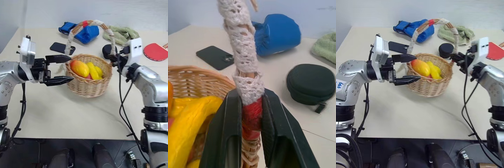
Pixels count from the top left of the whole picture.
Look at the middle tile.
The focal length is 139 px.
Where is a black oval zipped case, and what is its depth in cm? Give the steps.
Pixel: (310, 84)
Edge pixels: (289, 72), (332, 96)
Apparent span = sqrt((332 - 289)^2 + (96 - 72)^2) = 49 px
True span ≈ 8.5 cm
Distance from the camera = focal length * true span / apparent span = 139 * 8.5 / 49 = 24.1 cm
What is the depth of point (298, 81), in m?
0.247
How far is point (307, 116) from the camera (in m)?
0.243
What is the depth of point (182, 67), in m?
0.203
